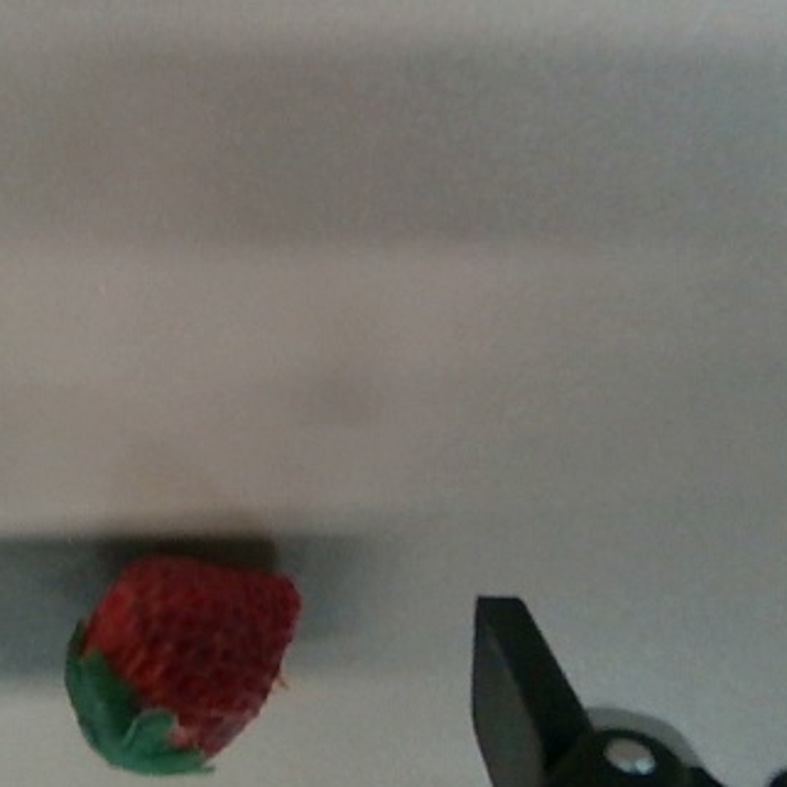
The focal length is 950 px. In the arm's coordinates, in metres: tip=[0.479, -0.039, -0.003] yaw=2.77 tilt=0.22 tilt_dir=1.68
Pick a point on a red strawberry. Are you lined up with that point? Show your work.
Red strawberry: pixel (177, 653)
Spot straight below the gripper: (206, 616)
Error right in the picture ≈ -0.005 m
Error up in the picture ≈ 0.004 m
Picture right, in the arm's axes = (cos(yaw), sin(yaw)) = (cos(2.77), sin(2.77)) = (-0.932, 0.363)
Picture up, in the arm's axes = (-sin(yaw), cos(yaw)) = (-0.363, -0.932)
Move = error right × picture right + error up × picture up = -0.005 × (-0.932, 0.363) + 0.004 × (-0.363, -0.932) = (0.003, -0.006) m
New position = tip + move = (0.479, -0.039) + (0.003, -0.006) = (0.482, -0.045) m
Distance to move = √(0.003² + (-0.006)²) = 0.007 m
Lined up (within 0.02 m)? 0.007 < 0.02, so yes
